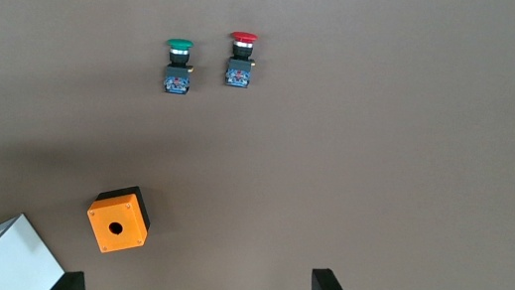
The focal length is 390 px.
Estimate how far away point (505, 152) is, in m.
0.631
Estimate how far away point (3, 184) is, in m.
0.650
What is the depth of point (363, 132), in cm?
62.2
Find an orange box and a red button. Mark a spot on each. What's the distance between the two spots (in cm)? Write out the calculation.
Orange box: pixel (117, 214), depth ≈ 59.7 cm
Red button: pixel (247, 38), depth ≈ 55.3 cm
Offset in the image plane ≈ 32.9 cm
Depth offset = 59.7 - 55.3 = 4.4 cm
Total distance = sqrt(offset in the image plane^2 + depth offset^2) = sqrt(32.9^2 + 4.4^2) = 33.2 cm
